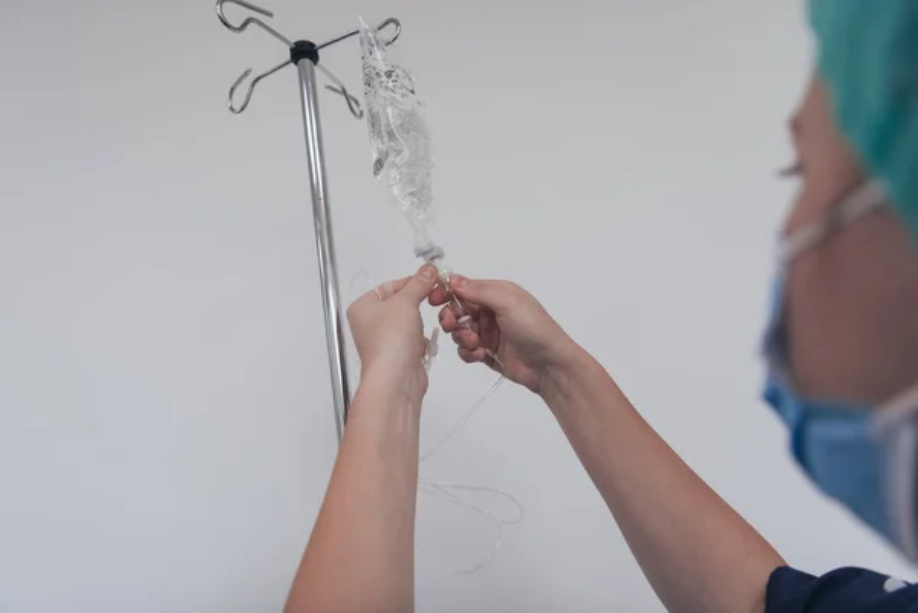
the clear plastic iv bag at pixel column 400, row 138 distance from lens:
71 cm
